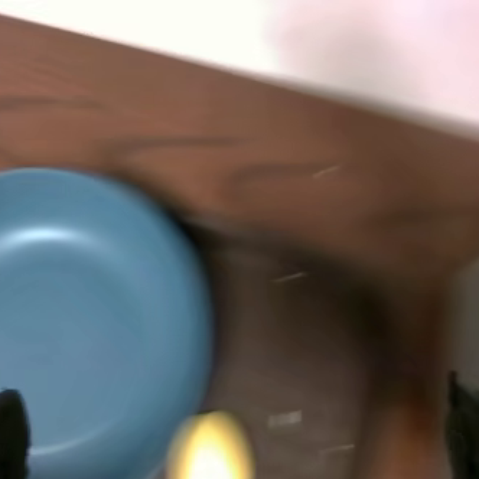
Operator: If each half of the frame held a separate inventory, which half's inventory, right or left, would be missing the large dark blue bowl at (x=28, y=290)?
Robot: Right.
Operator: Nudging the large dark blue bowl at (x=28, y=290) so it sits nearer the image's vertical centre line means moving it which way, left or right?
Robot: Right.
